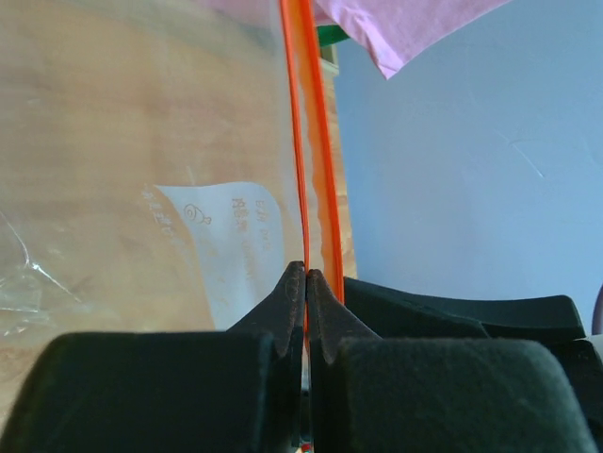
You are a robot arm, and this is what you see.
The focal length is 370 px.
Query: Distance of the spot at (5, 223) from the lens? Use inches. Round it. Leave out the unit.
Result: 10
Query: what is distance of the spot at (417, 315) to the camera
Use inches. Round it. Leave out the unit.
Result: 7
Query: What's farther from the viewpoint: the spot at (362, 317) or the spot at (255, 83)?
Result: spot at (255, 83)
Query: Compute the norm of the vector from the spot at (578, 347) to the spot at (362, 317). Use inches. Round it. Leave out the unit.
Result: 4
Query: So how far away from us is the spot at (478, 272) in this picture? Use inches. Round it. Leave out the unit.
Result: 26
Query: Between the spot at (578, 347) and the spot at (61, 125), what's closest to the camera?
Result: spot at (578, 347)
